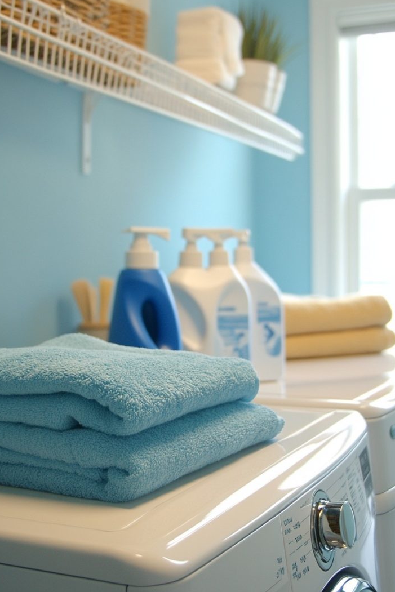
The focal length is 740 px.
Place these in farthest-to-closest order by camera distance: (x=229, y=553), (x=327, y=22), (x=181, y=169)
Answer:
(x=327, y=22)
(x=181, y=169)
(x=229, y=553)

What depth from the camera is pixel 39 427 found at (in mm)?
691

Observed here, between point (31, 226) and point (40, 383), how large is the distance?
2.19ft

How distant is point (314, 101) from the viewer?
2.42m

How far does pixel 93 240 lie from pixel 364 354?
68 centimetres

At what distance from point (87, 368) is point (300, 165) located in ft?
6.27

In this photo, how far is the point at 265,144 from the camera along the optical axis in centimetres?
200

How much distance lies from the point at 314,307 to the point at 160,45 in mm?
735

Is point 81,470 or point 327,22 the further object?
point 327,22

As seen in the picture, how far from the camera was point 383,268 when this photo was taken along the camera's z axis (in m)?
2.57

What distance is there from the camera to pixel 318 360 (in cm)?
162

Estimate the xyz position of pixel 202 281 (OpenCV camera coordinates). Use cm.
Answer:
(1, -3, 127)

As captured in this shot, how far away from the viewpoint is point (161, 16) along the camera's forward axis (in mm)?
1789

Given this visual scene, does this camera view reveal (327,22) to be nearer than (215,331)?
No

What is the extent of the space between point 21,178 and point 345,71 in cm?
161

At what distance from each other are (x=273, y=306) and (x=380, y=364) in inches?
12.8

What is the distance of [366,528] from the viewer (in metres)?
0.91

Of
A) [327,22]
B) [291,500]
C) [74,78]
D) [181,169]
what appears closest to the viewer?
[291,500]

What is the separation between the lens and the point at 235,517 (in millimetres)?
632

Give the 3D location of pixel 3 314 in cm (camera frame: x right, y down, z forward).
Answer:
(-32, 3, 122)

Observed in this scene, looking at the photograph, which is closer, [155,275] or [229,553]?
[229,553]

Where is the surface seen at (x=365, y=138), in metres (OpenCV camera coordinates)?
(0.59, -0.55, 2.59)

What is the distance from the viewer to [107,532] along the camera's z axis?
0.58 metres
